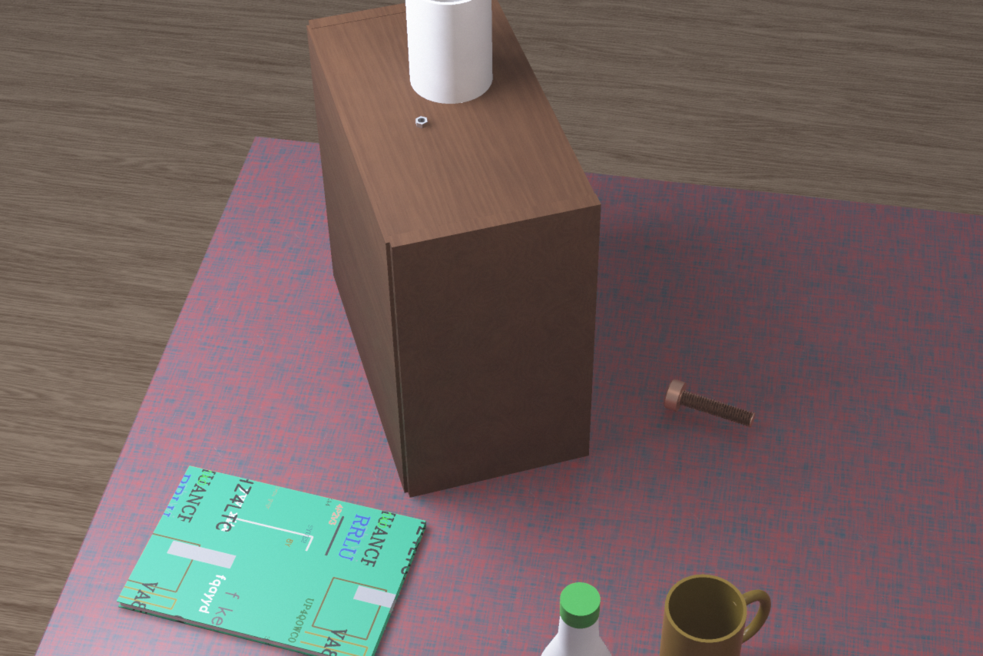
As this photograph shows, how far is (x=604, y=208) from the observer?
1912 millimetres

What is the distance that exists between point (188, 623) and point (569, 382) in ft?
1.344

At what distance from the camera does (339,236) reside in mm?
1712

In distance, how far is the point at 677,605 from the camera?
145.8 cm

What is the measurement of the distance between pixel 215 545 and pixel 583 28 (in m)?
2.012

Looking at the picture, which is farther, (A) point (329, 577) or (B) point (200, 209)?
(B) point (200, 209)

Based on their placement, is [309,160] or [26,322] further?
[26,322]

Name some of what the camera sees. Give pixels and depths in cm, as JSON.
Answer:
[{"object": "bolt", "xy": [704, 404], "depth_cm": 168.0}]

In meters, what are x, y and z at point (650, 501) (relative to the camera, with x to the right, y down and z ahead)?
(0.151, 0.166, 1.623)

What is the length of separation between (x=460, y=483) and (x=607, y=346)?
0.780 ft

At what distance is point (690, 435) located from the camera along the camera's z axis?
5.509 ft

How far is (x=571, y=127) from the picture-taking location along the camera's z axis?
3161 millimetres

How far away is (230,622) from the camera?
59.88 inches

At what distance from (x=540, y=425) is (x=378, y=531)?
0.596 feet

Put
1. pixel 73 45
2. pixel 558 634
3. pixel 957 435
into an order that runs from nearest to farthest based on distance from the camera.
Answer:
pixel 558 634 → pixel 957 435 → pixel 73 45

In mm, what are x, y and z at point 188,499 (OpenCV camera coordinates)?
(-289, 164, 1618)

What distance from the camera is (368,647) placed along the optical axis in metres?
1.501

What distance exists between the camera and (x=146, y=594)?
5.061 ft
